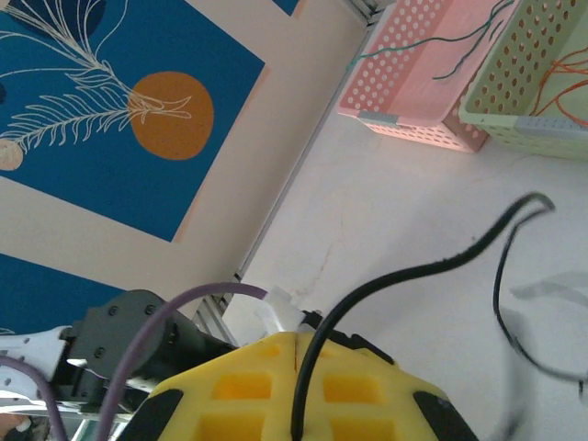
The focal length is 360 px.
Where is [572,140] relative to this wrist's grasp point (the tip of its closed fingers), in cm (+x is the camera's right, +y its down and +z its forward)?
(21.1, -9.5, 17.7)

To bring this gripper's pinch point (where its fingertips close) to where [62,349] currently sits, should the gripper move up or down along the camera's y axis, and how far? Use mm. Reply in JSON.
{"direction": "down", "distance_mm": 75}

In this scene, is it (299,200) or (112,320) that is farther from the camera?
(299,200)

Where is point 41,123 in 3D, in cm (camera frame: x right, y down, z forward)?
(-40.9, -15.8, 58.5)

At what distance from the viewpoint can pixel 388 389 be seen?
65 millimetres

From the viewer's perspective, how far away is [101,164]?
0.638 metres

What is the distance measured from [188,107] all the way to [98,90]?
0.152 m

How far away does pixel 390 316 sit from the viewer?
417mm

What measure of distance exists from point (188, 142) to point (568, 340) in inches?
25.17

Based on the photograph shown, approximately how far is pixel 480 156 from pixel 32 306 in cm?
75.8

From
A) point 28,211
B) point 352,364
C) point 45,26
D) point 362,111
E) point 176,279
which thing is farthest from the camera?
point 176,279

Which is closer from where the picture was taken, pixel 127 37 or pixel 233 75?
pixel 127 37

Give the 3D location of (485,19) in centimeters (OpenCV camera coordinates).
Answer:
(26.1, -27.1, 48.2)

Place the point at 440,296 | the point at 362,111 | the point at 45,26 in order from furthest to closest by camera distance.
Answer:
the point at 45,26
the point at 362,111
the point at 440,296

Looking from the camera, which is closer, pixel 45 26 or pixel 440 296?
pixel 440 296

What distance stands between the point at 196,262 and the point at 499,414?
0.608 meters

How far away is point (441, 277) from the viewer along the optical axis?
38.7 cm

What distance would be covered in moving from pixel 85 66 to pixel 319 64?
454 mm

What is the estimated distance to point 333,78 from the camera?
0.811m

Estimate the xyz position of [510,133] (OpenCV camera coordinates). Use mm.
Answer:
(198, -79, 325)

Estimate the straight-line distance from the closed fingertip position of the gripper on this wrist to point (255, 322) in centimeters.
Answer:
54.7

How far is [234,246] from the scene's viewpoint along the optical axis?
804mm

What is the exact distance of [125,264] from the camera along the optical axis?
2.298 feet

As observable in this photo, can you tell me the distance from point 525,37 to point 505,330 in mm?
290

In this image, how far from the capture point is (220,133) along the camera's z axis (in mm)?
724

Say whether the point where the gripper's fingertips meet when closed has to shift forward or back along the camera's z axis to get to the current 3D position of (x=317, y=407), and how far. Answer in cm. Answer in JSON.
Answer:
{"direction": "back", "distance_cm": 3.2}

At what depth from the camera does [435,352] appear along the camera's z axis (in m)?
0.359
